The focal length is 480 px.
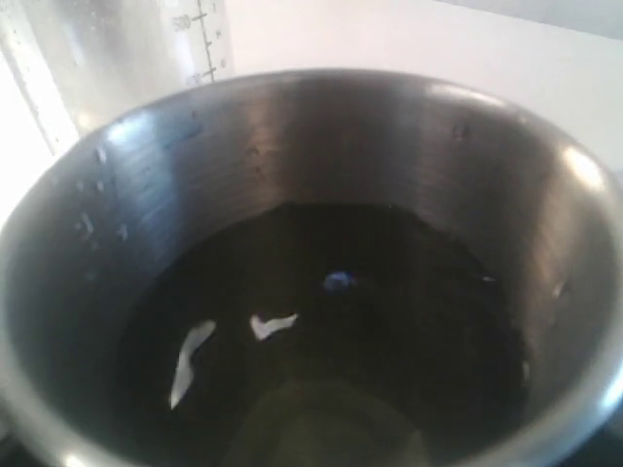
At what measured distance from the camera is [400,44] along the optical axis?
1.466 feet

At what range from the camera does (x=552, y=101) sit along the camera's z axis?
342 millimetres

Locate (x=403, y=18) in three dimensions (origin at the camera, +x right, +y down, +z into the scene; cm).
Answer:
(9.7, -20.1, 50.4)

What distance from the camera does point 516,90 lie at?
0.359 metres

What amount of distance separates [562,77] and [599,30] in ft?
0.407

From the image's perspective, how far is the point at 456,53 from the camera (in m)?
0.423

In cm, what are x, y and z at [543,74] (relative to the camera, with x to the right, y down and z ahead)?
(18.3, -10.8, 38.0)

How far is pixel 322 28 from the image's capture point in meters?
0.494

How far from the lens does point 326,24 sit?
50.2cm

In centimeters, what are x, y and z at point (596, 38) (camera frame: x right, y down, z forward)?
(25.7, -15.6, 43.5)

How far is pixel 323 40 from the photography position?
1.525 feet

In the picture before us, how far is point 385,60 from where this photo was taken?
16.37 inches

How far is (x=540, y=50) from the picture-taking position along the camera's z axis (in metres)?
0.420
